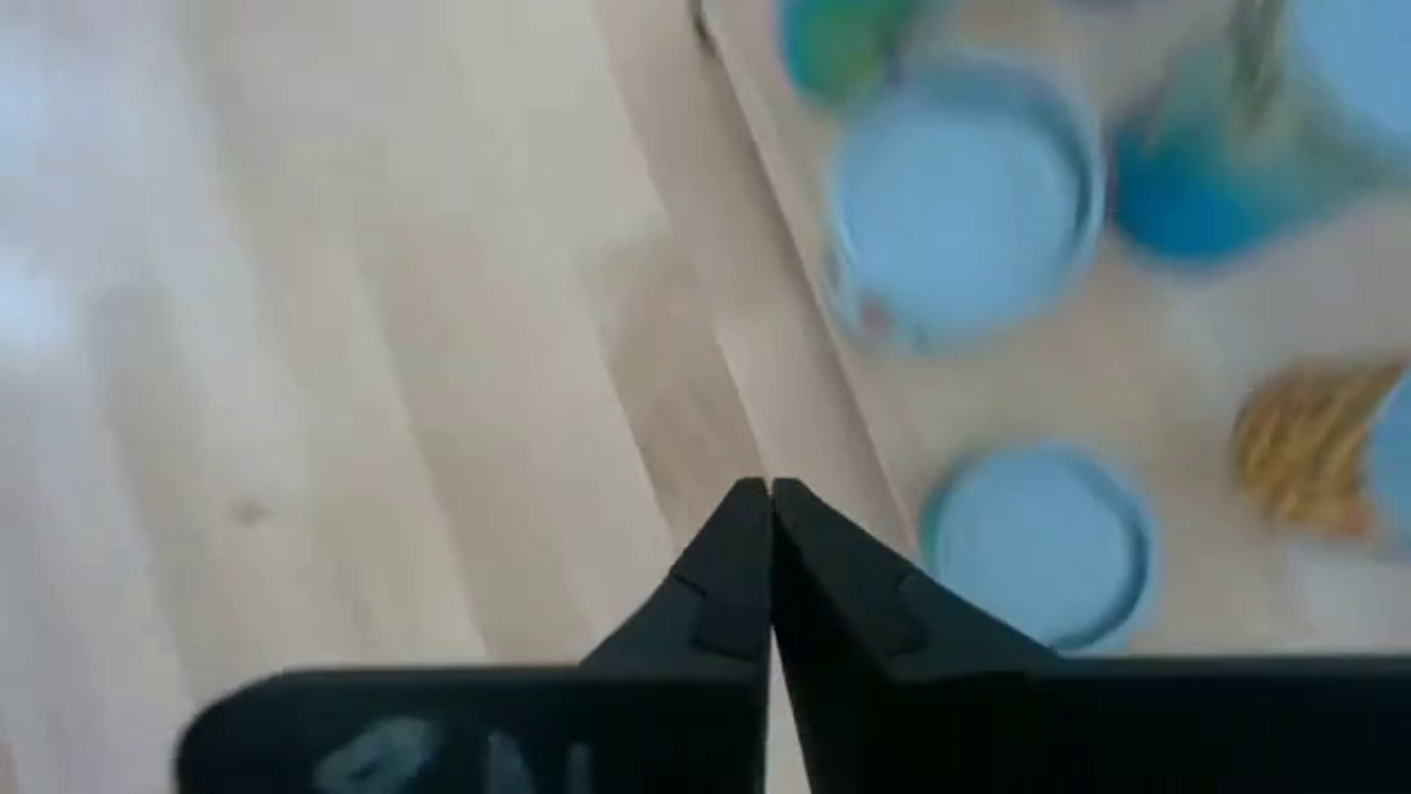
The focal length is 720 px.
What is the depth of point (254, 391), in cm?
32.3
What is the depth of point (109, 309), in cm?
33.6
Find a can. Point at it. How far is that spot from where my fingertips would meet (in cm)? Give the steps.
Where the fingertips would meet: pixel (774, 516), depth ≈ 10.9 cm
Can: pixel (966, 188), depth ≈ 16.4 cm
Forward = object depth − fingertip depth = 16.4 − 10.9 = 5.5 cm
Right of the fingertips ≈ 5.0 cm
Down from the fingertips ≈ -6.6 cm
Distance = √(forward² + right² + down²) = √(5.5² + 5.0² + (-6.6)²) = 9.9 cm
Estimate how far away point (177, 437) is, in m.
0.33
